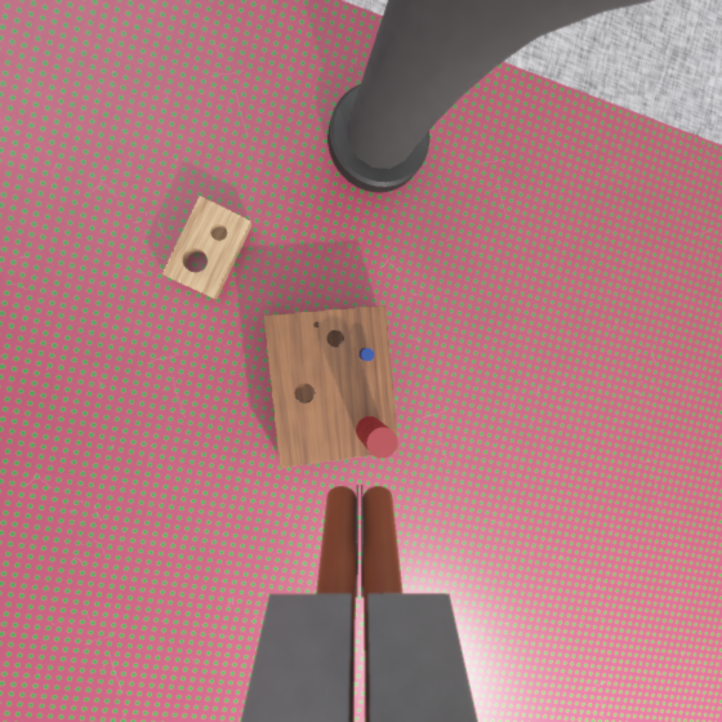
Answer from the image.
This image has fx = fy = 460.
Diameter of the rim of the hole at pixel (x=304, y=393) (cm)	1.7 centimeters
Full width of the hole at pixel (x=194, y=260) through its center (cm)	2.0 centimeters
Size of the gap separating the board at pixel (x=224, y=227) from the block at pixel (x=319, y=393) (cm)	4.3 centimeters
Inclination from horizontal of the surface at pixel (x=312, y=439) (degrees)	0°
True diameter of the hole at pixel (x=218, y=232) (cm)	1.4 centimeters
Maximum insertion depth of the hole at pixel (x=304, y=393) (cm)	0.8 centimeters
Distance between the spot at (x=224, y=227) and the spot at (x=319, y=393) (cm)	16.0 centimeters
